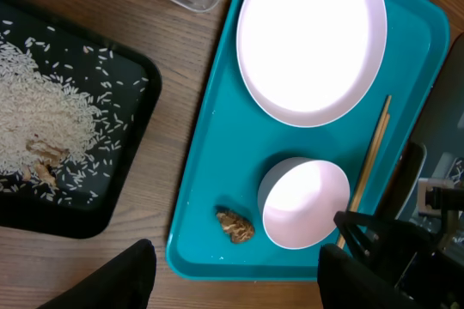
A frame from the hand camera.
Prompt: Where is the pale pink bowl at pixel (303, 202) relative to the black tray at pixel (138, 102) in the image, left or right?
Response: Right.

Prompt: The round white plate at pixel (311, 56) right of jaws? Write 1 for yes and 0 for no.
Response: 1

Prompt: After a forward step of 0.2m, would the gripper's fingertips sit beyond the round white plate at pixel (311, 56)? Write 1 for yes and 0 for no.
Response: 0

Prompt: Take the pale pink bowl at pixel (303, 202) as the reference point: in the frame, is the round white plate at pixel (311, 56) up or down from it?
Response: Up.

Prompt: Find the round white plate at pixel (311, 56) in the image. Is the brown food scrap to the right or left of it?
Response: Left.

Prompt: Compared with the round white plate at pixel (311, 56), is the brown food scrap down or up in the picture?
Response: Down.

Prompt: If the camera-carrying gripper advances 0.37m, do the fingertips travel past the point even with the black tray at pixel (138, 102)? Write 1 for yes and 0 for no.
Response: 1

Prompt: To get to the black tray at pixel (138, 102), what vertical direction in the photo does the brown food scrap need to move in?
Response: Up.

